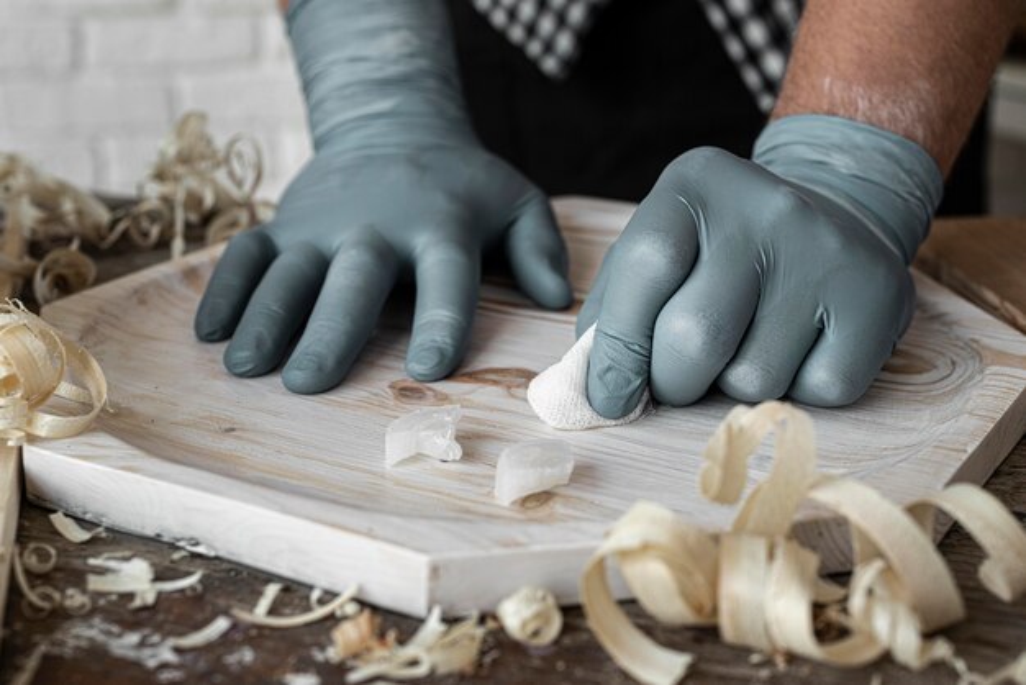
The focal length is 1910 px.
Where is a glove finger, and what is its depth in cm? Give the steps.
Pixel: (638, 299)
Edge pixels: (602, 415), (672, 187)
Size in the image = √((672 − 602)² + (415 − 187)²) = 239 px
Physical size ≈ 8.2 cm
Depth = focal length × physical size ÷ size in the image = 1910 × 8.2 ÷ 239 = 65.5 cm
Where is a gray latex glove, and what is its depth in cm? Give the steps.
Pixel: (764, 269)
Edge pixels: (590, 374), (938, 171)
Size in the image = √((938 − 590)² + (374 − 171)²) = 403 px
Physical size ≈ 13.9 cm
Depth = focal length × physical size ÷ size in the image = 1910 × 13.9 ÷ 403 = 65.9 cm
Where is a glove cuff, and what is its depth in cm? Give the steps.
Pixel: (858, 172)
Edge pixels: (766, 127), (935, 210)
Size in the image = √((935 − 766)² + (210 − 127)²) = 188 px
Physical size ≈ 7.2 cm
Depth = focal length × physical size ÷ size in the image = 1910 × 7.2 ÷ 188 = 73.1 cm
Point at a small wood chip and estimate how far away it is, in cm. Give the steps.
Pixel: (202, 635)
Edge pixels: (171, 646), (233, 623)
Size in the image = √((233 − 171)² + (646 − 623)²) = 66 px
Physical size ≈ 1.9 cm
Depth = focal length × physical size ÷ size in the image = 1910 × 1.9 ÷ 66 = 55.0 cm
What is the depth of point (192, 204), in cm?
92.5
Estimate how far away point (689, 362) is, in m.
0.650
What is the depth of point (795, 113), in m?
0.754
